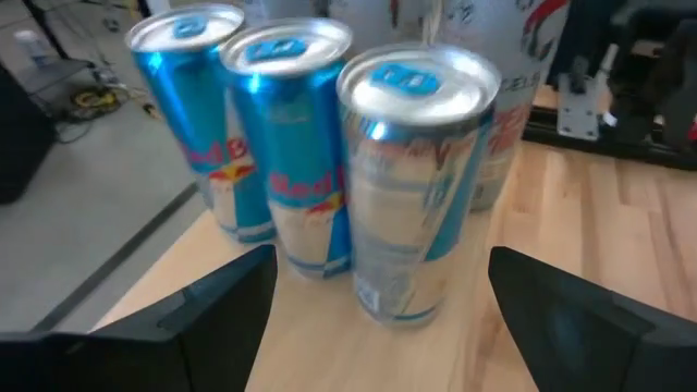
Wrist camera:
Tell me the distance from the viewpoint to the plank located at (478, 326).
33.8 cm
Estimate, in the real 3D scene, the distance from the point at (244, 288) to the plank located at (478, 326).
31.3 cm
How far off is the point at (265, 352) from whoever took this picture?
18.8 cm
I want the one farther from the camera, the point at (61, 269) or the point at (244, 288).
The point at (61, 269)
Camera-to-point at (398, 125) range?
10.5 cm
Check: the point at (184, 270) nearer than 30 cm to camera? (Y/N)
Y
